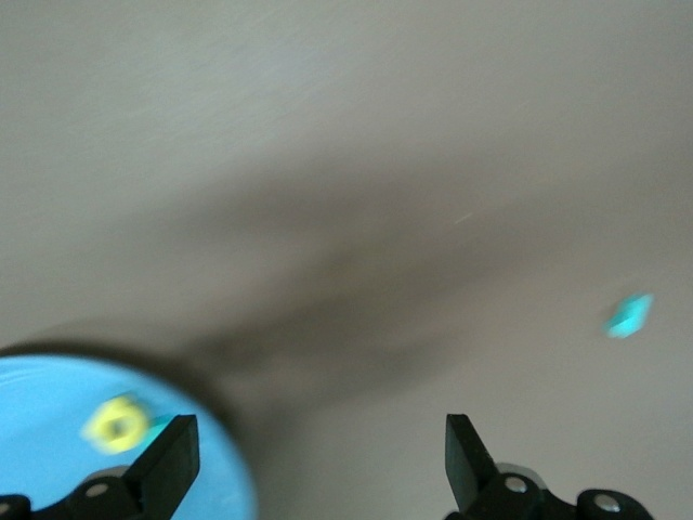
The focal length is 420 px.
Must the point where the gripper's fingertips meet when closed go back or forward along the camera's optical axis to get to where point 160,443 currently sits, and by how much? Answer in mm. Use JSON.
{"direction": "back", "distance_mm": 38}

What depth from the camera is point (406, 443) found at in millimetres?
270

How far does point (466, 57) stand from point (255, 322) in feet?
0.577

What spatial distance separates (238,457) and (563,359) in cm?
21.5

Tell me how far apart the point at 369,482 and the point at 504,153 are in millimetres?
220

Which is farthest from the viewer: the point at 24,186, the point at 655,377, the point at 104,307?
the point at 655,377

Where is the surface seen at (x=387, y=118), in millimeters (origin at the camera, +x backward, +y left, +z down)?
(-212, -19, -74)

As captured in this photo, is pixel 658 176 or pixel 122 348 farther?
pixel 658 176

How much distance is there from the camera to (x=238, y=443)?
0.248 meters

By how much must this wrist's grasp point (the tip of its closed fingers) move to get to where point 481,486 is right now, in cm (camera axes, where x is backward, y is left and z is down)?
(5.3, -4.6, -0.3)

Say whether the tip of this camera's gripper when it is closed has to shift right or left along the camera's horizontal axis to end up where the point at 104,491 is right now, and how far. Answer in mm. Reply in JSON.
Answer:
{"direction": "left", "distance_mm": 50}

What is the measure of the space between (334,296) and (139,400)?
0.386 feet

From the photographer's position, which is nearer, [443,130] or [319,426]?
[443,130]

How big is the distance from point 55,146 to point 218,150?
7.2 centimetres

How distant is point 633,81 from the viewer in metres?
0.229

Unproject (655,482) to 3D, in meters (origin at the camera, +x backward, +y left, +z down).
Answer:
(-0.320, -0.235, 0.167)

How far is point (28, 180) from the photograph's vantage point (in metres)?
0.192

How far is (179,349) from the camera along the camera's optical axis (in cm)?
22.6

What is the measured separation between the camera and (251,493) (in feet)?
0.852

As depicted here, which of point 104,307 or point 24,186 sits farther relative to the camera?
point 104,307

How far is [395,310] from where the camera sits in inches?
9.54

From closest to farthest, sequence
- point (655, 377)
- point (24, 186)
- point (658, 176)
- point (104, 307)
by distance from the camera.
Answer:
point (24, 186) → point (104, 307) → point (658, 176) → point (655, 377)

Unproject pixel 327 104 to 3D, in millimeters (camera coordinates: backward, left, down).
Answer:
(-205, 11, -78)

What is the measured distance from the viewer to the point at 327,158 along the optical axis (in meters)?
0.212

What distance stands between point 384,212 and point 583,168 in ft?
0.388

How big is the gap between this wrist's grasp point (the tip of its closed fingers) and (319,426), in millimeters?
98

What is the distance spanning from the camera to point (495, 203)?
234 mm
